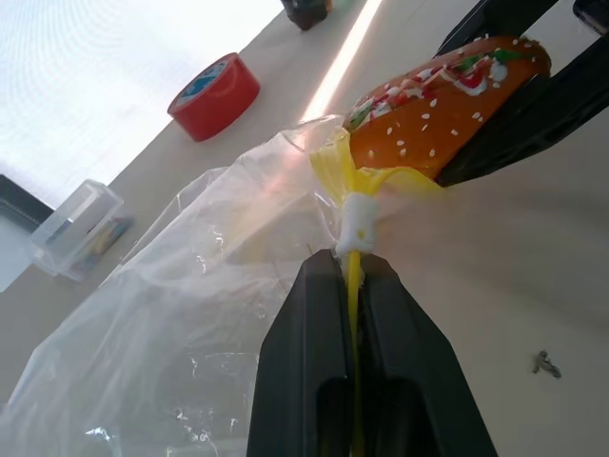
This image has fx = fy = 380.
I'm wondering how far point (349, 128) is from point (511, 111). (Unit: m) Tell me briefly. 0.055 m
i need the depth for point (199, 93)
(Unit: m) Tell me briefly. Maybe 0.481 m.
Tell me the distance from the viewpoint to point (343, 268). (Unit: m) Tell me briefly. Depth: 0.084 m.
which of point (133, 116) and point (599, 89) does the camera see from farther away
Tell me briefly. The more distant is point (133, 116).
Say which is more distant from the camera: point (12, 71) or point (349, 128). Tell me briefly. Farther: point (12, 71)
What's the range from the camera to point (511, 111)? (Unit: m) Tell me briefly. About 0.124 m.
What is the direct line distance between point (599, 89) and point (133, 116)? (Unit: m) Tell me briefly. About 0.776 m.
